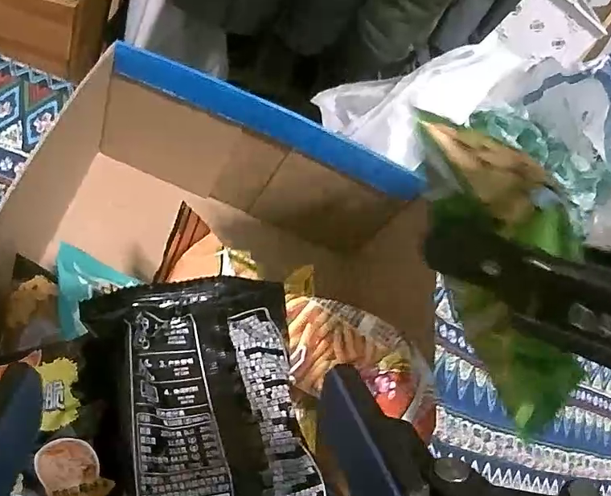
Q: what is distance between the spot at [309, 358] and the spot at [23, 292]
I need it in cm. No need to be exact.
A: 15 cm
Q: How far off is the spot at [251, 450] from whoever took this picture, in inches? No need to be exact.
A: 6 in
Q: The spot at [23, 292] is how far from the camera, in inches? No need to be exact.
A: 9 in
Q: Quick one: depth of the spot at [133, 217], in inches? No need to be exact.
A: 13 in
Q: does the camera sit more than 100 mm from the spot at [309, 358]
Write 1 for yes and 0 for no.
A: 1
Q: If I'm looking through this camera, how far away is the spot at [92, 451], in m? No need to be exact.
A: 0.15 m
